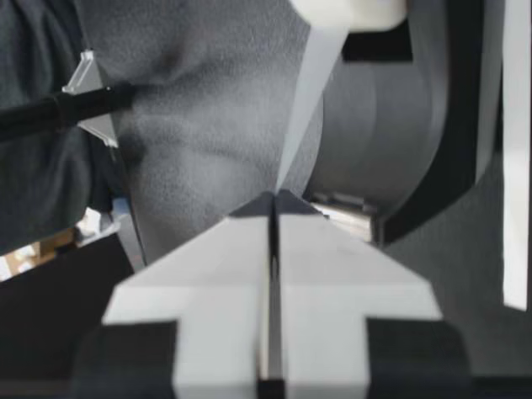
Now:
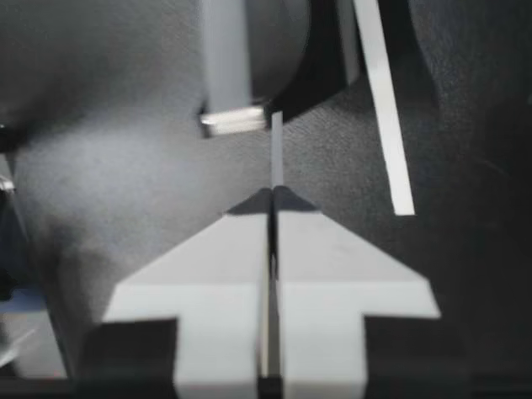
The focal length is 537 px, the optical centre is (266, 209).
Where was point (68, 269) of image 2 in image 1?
[163, 233]
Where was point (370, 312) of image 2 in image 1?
on the gripper
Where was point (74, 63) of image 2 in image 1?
[180, 48]
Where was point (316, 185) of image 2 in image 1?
[419, 246]
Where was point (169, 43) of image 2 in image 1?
[280, 57]
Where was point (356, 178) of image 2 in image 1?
[464, 254]
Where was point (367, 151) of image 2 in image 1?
[482, 233]
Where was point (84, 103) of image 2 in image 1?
[187, 89]
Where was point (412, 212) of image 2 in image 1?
[520, 306]
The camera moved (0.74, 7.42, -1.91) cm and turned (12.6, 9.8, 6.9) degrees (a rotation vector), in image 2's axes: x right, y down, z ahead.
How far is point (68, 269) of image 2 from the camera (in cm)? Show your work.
In image 1: (163, 233)
Lens distortion: small
Corrected for the turn = (163, 233) rotated by (-12.6, -9.8, -6.9) degrees = (69, 378)
Parallax in y = 378 - 269 = 109 px
Pixels from centre = 378 - 209 = 169 px
Depth = (focal length * move down - pixels from centre * move ahead) / parallax = (537 * 7.42 - 169 * (-1.91)) / 109 = (3984.54 - (-322.79)) / 109 = 4307.33 / 109 = 39.5 cm
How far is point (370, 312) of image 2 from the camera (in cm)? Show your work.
In image 1: it moves with the camera, so can't triangulate
Depth ~ 6.3 cm
